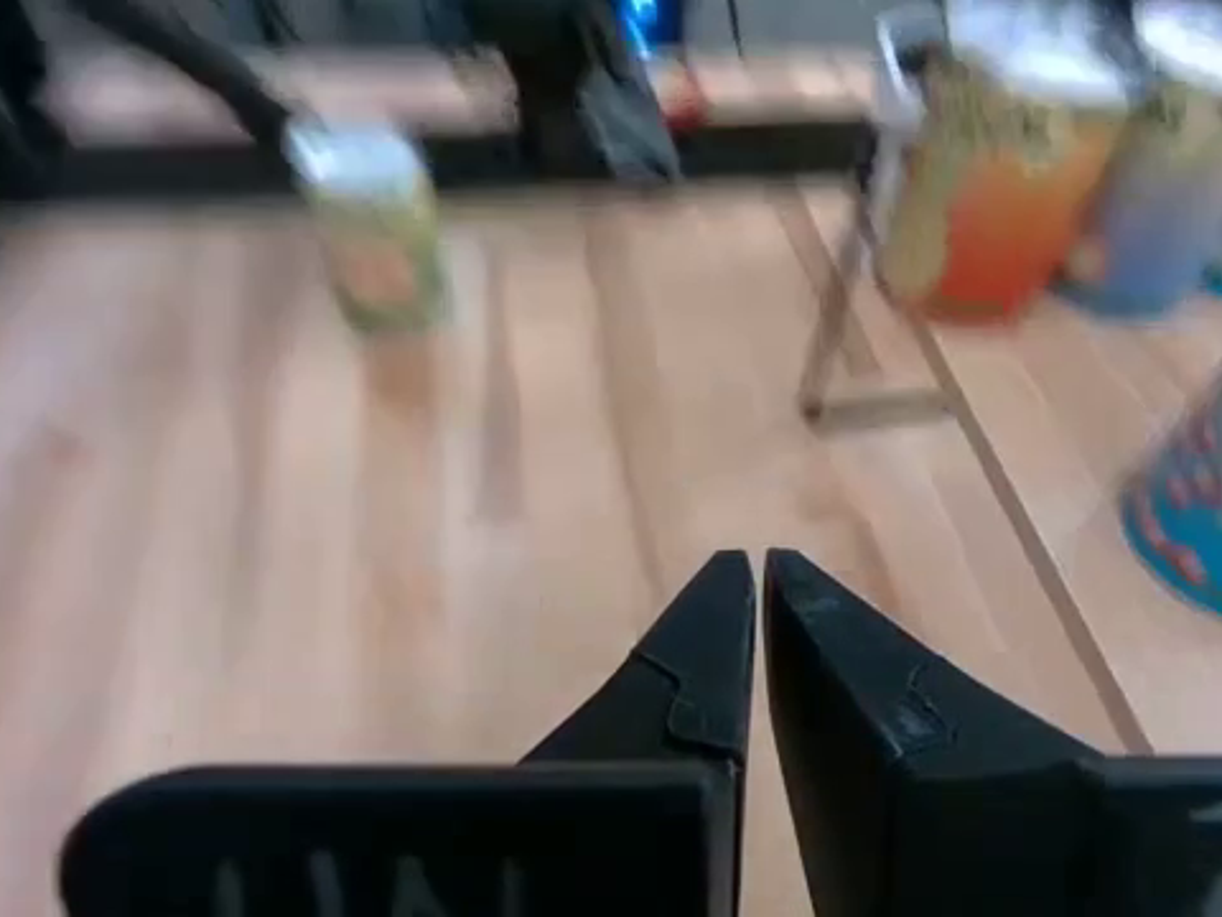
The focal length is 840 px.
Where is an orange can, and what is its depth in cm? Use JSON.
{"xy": [1034, 90], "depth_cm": 24.7}
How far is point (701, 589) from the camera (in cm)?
9.2
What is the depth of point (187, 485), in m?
0.419
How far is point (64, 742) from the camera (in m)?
0.338
